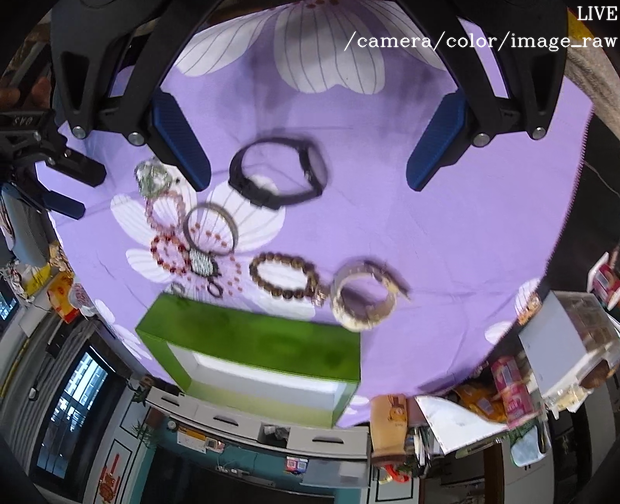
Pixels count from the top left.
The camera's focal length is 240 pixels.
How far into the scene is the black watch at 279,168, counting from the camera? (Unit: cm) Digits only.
17.7
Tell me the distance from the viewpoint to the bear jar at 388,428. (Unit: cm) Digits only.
32.0
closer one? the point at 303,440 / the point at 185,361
point at 185,361
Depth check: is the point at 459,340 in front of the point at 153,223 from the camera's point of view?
no
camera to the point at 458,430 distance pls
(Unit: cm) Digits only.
29.9
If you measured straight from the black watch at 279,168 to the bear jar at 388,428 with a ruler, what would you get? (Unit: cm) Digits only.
42.7
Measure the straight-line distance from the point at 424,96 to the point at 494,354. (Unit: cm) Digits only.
38.5
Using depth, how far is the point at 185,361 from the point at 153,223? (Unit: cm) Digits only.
26.1
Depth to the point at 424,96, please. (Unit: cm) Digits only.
12.7
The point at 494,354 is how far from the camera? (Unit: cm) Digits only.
28.0
